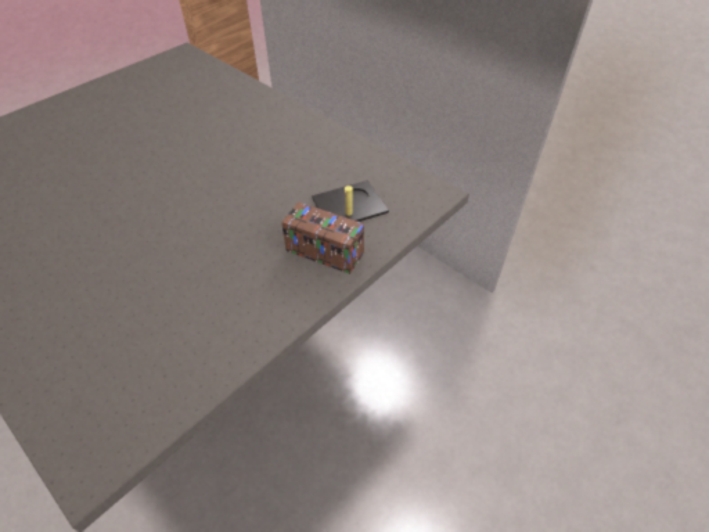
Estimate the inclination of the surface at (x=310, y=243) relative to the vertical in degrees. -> 0
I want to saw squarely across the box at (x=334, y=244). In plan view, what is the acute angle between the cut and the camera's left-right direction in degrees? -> 64
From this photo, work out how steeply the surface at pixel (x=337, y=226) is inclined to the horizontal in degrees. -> 0
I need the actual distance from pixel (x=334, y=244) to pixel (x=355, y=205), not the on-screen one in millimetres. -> 181
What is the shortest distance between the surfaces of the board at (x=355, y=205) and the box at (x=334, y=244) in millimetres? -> 26
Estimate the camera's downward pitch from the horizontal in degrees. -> 49
